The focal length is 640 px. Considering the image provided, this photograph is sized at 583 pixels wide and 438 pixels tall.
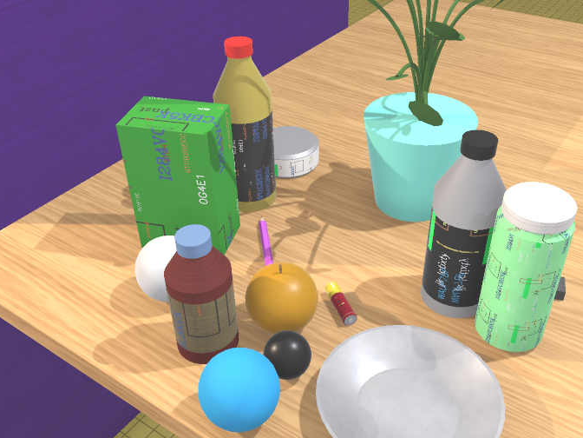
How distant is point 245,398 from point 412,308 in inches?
8.65

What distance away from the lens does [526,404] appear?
1.790 feet

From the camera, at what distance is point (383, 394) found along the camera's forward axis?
1.812 feet

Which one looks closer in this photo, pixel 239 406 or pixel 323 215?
pixel 239 406

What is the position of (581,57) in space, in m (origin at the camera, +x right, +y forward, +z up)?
(0.509, 1.124, 0.282)

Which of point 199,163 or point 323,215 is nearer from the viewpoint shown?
point 199,163

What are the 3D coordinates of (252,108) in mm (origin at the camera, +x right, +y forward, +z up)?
(-42, 699, 120)

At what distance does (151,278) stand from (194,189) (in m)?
0.103

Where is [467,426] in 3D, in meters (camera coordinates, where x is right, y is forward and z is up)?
(0.143, 0.521, -0.168)

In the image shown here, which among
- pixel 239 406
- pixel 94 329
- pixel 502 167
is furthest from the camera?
pixel 502 167

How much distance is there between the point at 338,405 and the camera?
21.06 inches

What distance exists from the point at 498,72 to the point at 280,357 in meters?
0.741

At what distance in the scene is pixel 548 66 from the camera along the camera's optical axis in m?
1.098

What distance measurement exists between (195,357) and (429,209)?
32.2 cm

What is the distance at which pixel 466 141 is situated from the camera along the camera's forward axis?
54.2 centimetres

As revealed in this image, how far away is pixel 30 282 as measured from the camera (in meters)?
0.686

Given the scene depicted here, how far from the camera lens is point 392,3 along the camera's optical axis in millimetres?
1375

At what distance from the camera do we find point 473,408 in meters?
0.532

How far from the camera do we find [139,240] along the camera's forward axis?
2.428ft

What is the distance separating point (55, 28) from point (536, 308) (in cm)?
74.2

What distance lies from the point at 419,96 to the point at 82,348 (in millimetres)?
429

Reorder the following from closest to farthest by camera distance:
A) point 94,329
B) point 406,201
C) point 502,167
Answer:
point 94,329 < point 406,201 < point 502,167

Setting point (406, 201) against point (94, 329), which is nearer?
point (94, 329)
